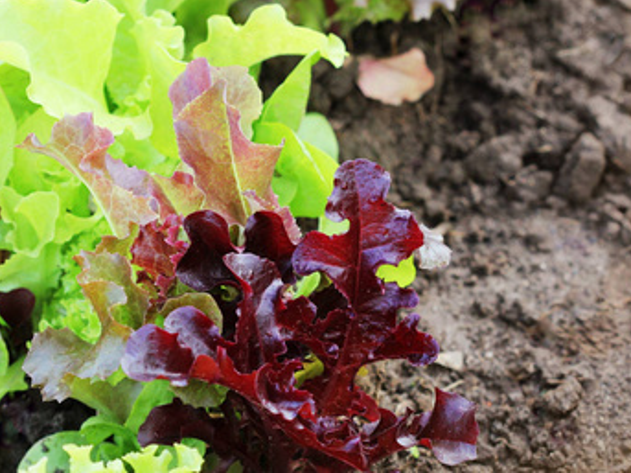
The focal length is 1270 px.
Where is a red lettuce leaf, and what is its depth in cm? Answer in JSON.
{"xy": [361, 284], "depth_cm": 46.6}
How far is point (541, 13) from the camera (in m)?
0.718
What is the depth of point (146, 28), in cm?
53.0
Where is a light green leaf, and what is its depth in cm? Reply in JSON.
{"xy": [56, 52], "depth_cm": 51.7}
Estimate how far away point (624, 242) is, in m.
0.625
